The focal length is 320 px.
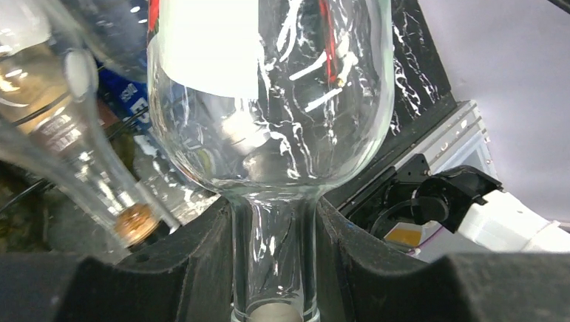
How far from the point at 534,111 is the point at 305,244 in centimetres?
63.4

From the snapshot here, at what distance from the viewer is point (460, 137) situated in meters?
0.629

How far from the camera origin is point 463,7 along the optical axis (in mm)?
556

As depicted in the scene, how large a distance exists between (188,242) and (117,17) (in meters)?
0.153

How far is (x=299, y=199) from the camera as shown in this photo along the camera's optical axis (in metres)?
0.117

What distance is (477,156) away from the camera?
2.150 ft

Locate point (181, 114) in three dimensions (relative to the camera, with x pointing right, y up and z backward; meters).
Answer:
(-0.035, 0.016, -0.108)

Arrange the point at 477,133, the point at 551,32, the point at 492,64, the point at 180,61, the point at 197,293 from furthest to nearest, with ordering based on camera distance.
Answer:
the point at 477,133, the point at 492,64, the point at 551,32, the point at 180,61, the point at 197,293

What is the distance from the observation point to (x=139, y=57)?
19.3 cm

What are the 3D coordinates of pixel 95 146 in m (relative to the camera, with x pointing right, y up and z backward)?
(-0.114, 0.009, -0.188)

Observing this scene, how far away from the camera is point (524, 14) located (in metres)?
0.501

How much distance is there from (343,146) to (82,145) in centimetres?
15.5

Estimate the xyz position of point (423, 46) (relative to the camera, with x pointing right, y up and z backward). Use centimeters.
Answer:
(25.3, 20.9, -58.3)

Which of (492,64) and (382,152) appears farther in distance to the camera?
(492,64)

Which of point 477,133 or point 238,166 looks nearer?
point 238,166

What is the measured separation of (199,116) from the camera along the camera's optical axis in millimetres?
107

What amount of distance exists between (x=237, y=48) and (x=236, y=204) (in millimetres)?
55

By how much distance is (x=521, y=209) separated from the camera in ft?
1.244

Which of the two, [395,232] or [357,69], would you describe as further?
[395,232]

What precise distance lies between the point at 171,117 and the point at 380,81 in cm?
7.6

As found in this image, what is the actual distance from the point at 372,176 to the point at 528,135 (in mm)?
329

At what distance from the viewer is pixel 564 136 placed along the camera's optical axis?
554mm

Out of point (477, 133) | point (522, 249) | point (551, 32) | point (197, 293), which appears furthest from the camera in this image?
point (477, 133)
